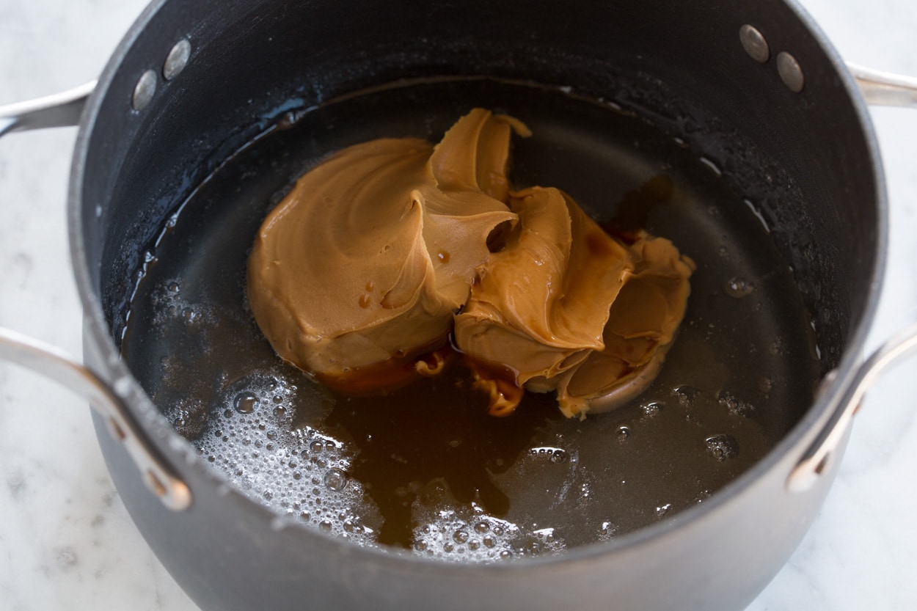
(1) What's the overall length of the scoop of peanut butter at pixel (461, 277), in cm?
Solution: I make the scoop of peanut butter at pixel (461, 277) about 12.2 cm.
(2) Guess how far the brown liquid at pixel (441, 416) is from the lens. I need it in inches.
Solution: Its depth is about 16.1 in.
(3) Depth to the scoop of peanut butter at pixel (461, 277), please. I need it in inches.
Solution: Somewhere near 16.0 in.
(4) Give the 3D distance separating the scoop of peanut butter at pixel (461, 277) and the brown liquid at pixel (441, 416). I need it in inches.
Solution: The distance is about 1.6 in.
